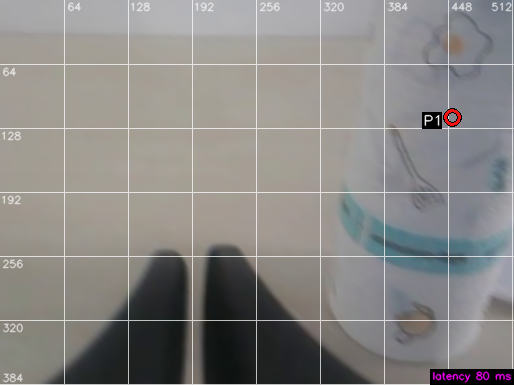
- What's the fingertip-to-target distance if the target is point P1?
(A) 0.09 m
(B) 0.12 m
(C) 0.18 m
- (C) 0.18 m
